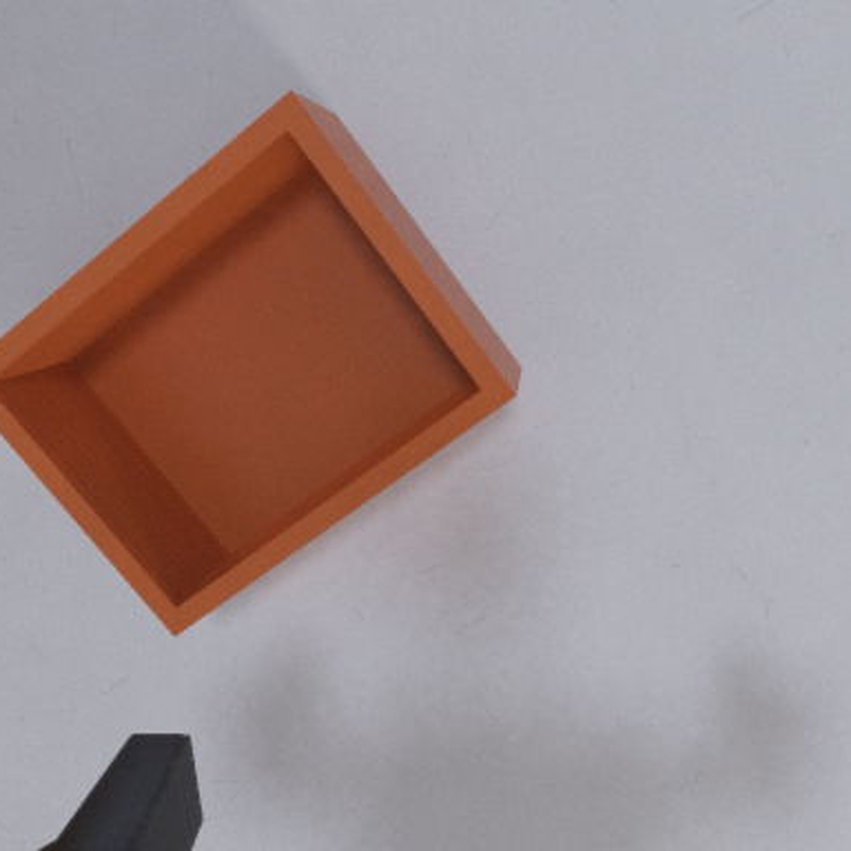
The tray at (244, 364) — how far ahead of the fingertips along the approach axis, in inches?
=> 4.3in
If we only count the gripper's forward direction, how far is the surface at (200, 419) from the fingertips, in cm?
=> 10.8cm
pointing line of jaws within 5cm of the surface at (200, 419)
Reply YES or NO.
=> NO
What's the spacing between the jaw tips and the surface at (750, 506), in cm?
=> 11.5cm
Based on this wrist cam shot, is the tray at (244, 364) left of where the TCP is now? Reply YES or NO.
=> YES
